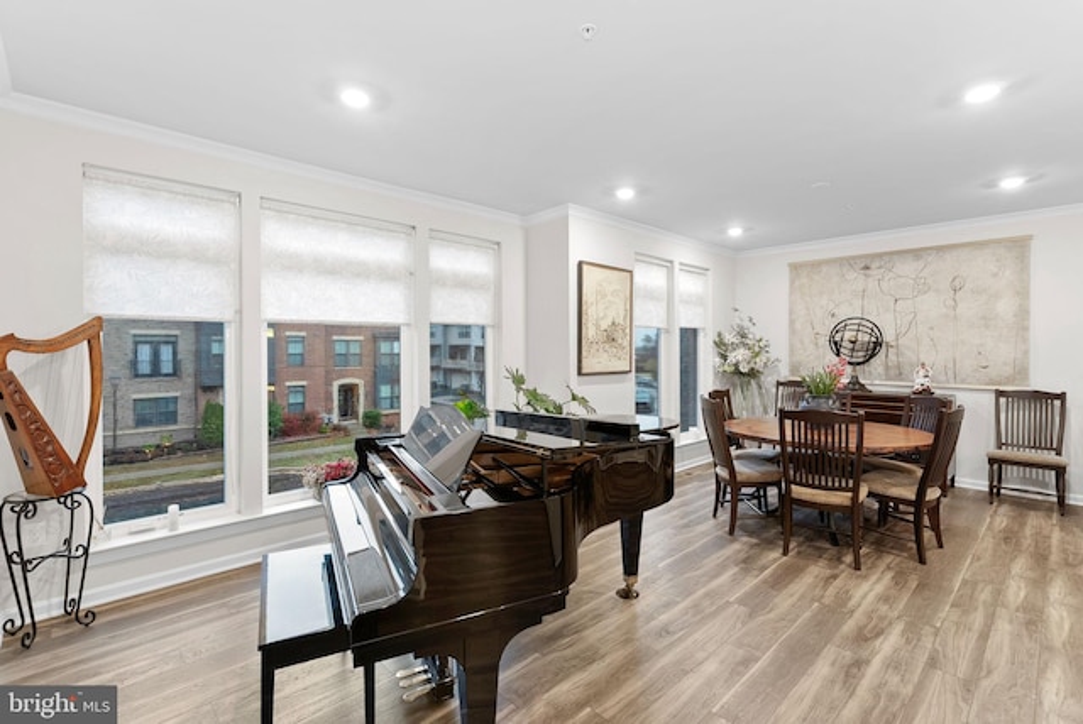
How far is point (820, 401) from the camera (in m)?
4.316
